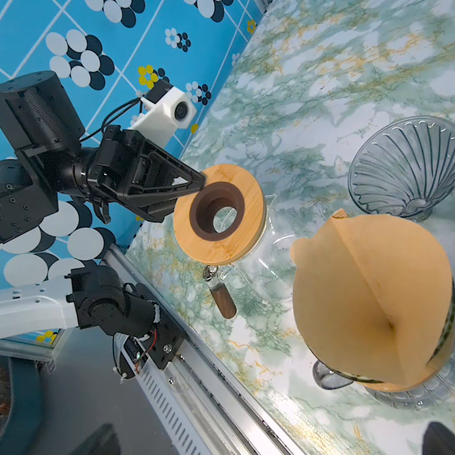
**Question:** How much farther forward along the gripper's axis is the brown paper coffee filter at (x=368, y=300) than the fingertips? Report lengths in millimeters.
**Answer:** 134

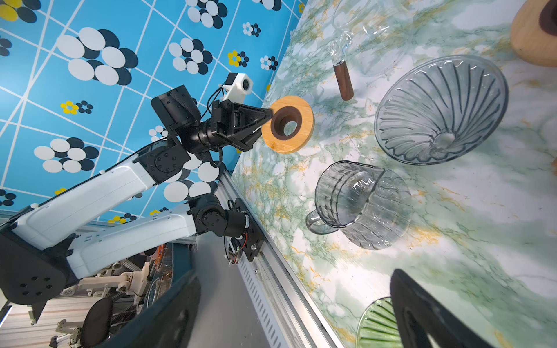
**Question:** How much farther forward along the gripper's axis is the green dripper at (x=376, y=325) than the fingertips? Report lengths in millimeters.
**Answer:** 42

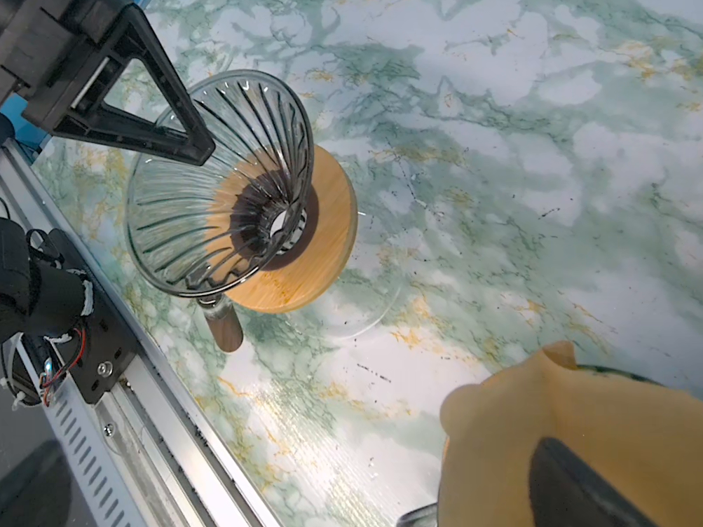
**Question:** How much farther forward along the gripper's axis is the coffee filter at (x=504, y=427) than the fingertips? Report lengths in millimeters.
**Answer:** 40

